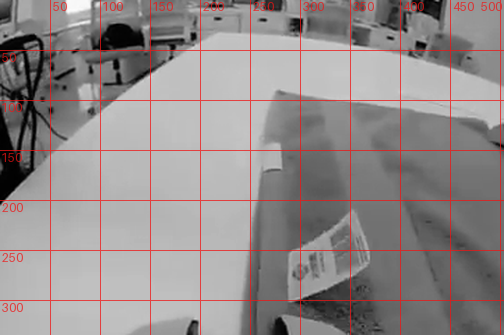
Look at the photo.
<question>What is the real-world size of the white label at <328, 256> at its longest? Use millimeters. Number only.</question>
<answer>45</answer>
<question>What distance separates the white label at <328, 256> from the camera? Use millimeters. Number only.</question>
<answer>138</answer>
